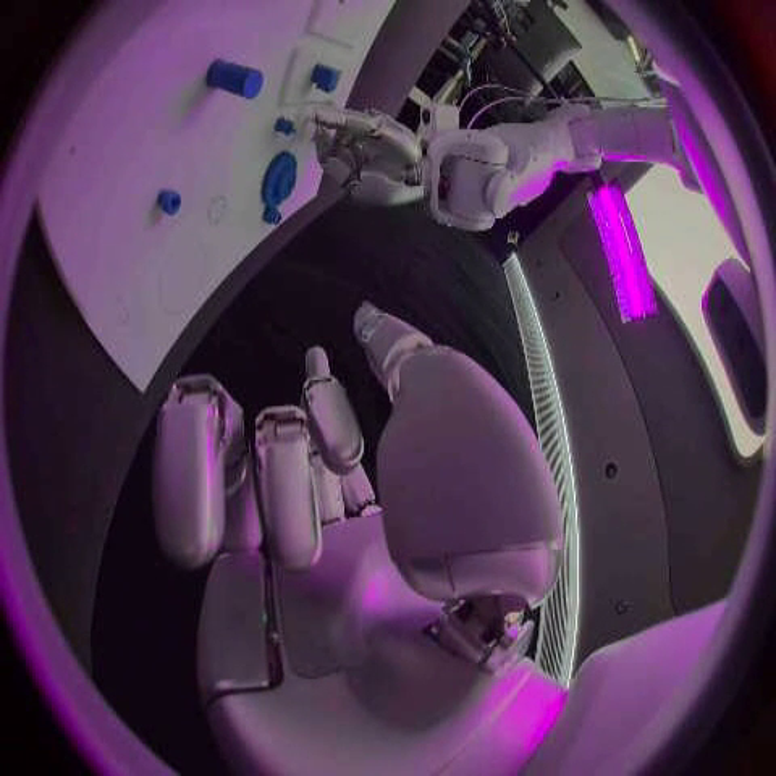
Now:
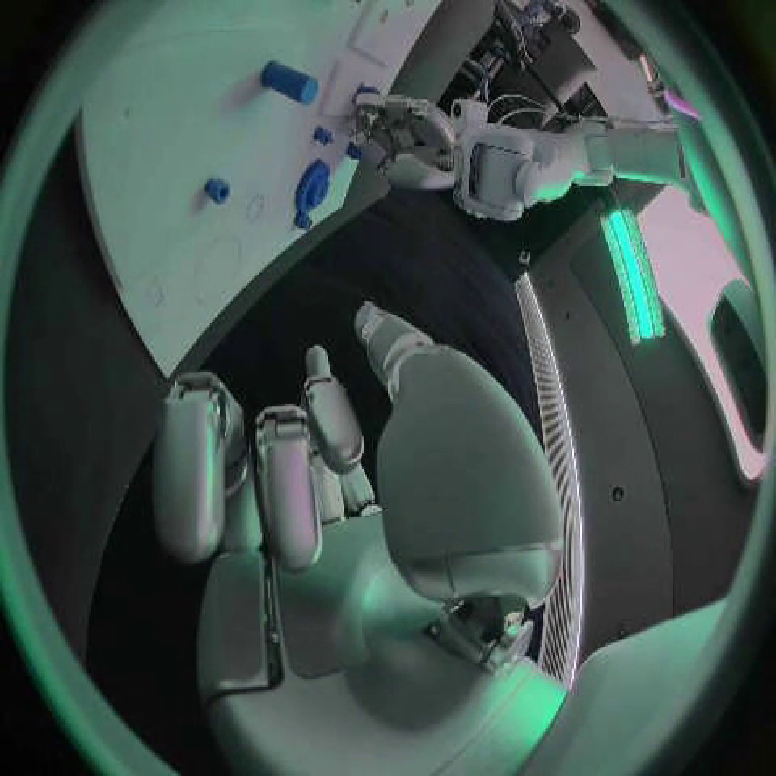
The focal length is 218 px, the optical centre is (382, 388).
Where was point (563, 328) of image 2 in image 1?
[553, 308]
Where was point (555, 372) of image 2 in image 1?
[545, 352]
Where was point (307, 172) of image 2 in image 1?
[272, 165]
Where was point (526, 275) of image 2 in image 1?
[514, 255]
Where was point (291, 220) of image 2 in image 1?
[260, 216]
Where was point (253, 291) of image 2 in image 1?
[225, 292]
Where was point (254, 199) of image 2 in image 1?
[215, 201]
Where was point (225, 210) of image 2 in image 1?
[182, 219]
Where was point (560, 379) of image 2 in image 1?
[550, 358]
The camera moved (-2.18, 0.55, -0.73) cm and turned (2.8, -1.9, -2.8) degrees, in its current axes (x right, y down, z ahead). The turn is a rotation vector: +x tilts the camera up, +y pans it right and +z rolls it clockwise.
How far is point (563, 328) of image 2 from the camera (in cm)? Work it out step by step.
In image 1: (553, 308)
Lens distortion: too large to triangulate
Depth: about 141.8 cm
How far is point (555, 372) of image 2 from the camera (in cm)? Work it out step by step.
In image 1: (545, 352)
Lens distortion: too large to triangulate
Depth: about 133.2 cm
